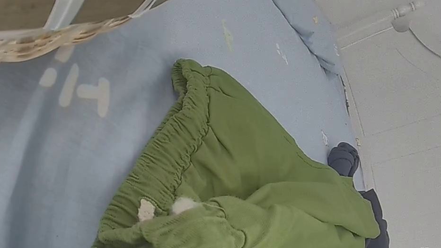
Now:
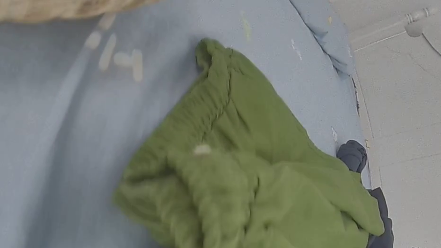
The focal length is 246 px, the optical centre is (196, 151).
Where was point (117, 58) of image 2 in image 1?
[80, 91]
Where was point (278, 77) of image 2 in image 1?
[264, 87]
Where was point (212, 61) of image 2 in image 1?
[188, 87]
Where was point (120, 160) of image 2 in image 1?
[89, 206]
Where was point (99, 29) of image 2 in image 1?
[55, 63]
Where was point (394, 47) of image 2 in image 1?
[381, 43]
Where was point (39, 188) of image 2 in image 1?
[2, 247]
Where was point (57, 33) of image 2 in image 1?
[11, 71]
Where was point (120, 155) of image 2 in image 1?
[89, 200]
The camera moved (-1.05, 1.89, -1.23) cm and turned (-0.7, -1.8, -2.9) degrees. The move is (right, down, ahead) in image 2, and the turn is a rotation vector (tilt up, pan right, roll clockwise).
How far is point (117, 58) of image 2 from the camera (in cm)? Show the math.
In image 1: (80, 91)
Lens distortion: too large to triangulate
Estimated depth ≈ 14.2 cm
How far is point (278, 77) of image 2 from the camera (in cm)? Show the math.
In image 1: (264, 87)
Lens distortion: too large to triangulate
Estimated depth ≈ 33.8 cm
